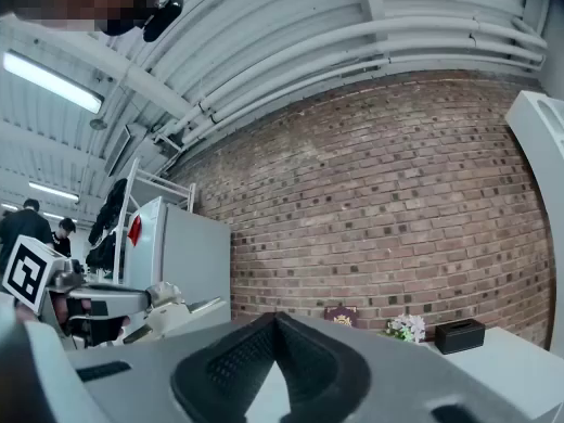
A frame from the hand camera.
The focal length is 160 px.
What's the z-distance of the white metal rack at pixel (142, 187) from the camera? 118.0 centimetres, roughly.
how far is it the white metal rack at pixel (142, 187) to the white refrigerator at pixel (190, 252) Approximately 92.3 centimetres.
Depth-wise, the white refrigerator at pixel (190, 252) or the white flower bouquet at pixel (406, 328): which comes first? The white flower bouquet is the nearer one.
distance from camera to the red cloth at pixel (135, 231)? Estimated at 75.8 centimetres.
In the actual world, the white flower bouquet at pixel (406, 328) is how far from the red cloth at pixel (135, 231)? The distance is about 138.7 centimetres.
